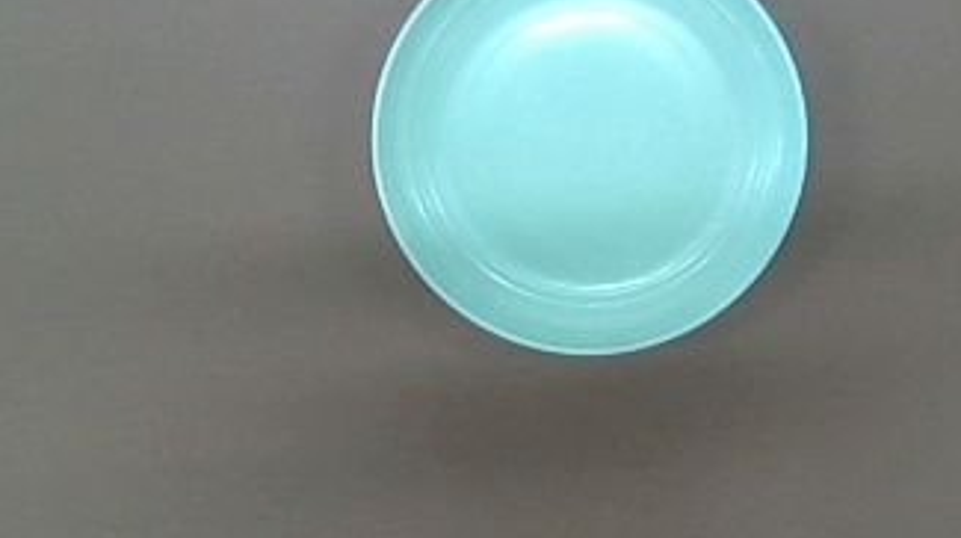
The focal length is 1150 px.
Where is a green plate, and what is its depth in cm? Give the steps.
Pixel: (589, 134)
Endpoints: (374, 138), (805, 138)
Span in pixels = 805 − 374 = 431 px
Physical span ≈ 19.5 cm
Distance = focal length × physical span ÷ span in pixels = 1150 × 19.5 ÷ 431 = 52.0 cm
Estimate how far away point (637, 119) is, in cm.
53.4
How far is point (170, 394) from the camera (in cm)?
56.5
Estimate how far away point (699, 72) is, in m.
0.530
